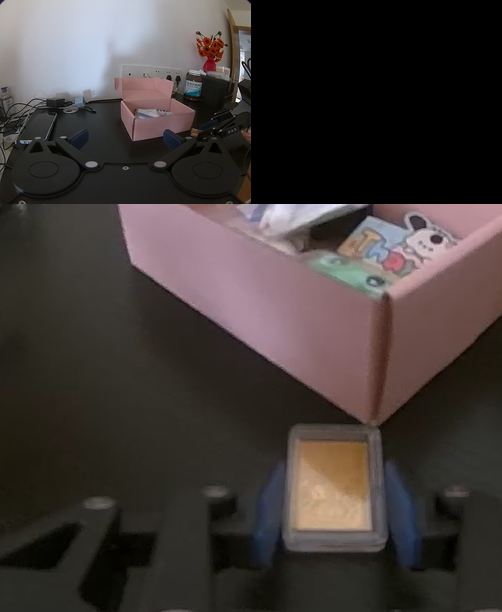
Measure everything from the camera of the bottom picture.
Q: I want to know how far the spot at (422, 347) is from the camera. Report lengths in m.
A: 0.178 metres
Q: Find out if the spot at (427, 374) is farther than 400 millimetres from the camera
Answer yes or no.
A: no
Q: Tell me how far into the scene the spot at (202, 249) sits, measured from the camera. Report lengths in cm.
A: 21.0 centimetres
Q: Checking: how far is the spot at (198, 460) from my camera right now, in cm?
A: 18.8 centimetres
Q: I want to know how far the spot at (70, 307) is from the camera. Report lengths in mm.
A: 261 millimetres
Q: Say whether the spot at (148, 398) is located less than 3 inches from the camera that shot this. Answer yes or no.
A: no
